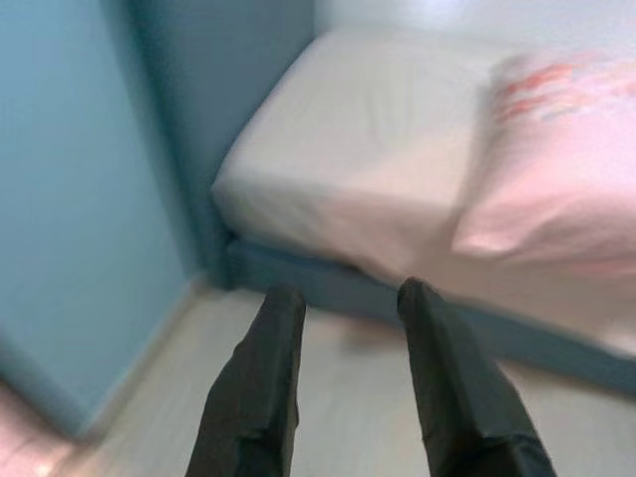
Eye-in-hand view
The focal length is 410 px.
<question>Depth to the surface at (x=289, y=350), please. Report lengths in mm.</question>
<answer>Approximately 75 mm.</answer>
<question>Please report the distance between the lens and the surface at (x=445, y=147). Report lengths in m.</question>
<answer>Approximately 0.847 m.</answer>
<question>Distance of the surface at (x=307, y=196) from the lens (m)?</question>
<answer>Approximately 0.804 m.</answer>
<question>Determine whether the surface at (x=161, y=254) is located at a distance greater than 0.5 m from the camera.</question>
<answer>Yep.</answer>
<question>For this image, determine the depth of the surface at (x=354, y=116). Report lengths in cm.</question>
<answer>Approximately 95.5 cm.</answer>
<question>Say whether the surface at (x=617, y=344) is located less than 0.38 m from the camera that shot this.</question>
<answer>Nope.</answer>
